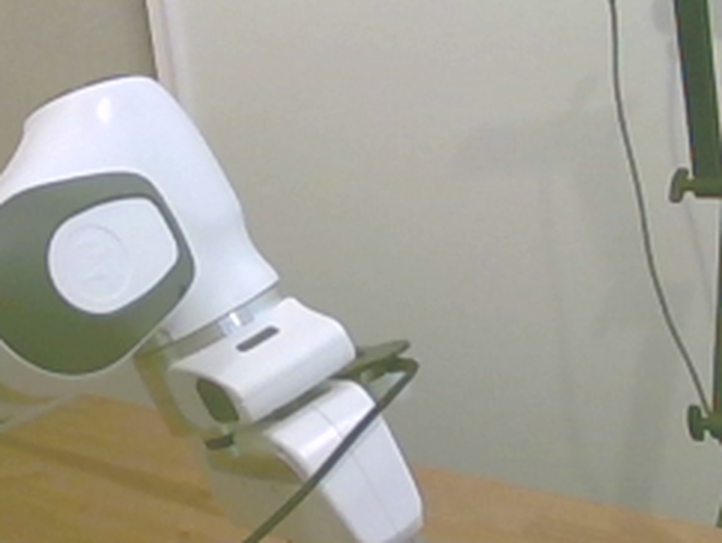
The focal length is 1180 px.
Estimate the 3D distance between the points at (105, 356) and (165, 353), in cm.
6.7
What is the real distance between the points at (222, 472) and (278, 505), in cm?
7.0
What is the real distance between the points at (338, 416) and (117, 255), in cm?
12.2
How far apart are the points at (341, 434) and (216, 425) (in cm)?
7.0
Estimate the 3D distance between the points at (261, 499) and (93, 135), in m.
0.211
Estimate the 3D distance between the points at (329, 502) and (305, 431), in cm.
3.3
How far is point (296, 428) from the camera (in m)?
0.522
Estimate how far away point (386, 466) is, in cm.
52.4
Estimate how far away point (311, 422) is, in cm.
52.4
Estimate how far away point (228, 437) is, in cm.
58.8
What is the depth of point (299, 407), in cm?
53.2
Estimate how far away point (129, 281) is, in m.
0.513
